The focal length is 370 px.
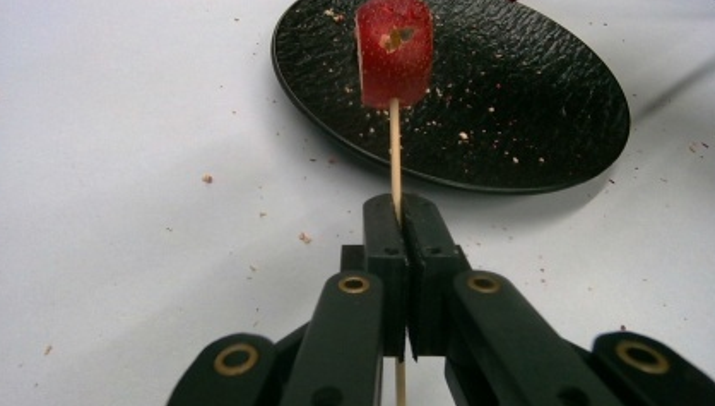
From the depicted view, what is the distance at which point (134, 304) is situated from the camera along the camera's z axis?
13.4 cm

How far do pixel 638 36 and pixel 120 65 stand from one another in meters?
0.401

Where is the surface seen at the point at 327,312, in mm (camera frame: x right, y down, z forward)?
(-5, 19, 63)

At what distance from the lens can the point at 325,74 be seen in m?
0.206

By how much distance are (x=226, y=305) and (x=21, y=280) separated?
7.4 centimetres

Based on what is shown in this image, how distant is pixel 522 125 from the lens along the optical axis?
207 mm

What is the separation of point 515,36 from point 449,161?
15.0 cm

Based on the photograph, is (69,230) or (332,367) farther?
(69,230)

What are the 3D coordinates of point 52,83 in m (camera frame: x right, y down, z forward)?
(-0.162, -0.064, 0.196)

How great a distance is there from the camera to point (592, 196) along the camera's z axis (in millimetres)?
196

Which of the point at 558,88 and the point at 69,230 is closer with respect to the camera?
the point at 69,230

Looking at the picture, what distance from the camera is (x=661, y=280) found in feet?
0.552

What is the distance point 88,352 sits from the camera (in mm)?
123

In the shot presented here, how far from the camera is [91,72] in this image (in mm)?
205

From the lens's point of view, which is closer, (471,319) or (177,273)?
(471,319)

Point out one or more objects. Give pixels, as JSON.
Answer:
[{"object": "thin wooden skewer", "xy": [394, 153]}]

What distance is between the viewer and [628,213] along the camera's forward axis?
0.628 ft

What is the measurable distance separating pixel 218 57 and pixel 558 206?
0.698 ft
